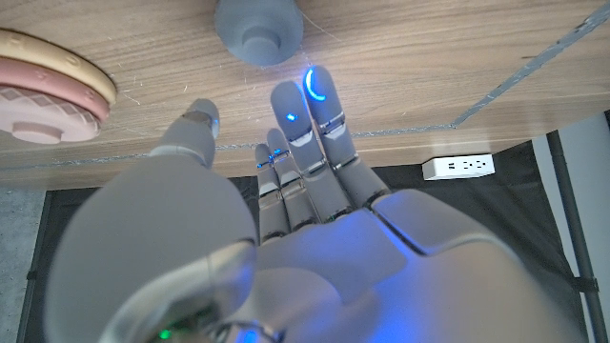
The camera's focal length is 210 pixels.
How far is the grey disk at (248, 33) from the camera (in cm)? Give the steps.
Real size: about 5.9 cm
Endpoints: (216, 33), (303, 33)
Size in pixels = 303 - 216 = 87 px
Depth = focal length * real size / size in pixels = 210 * 5.9 / 87 = 14.2 cm
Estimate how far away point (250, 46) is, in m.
0.143
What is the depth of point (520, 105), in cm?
29.7
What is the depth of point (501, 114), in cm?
32.4
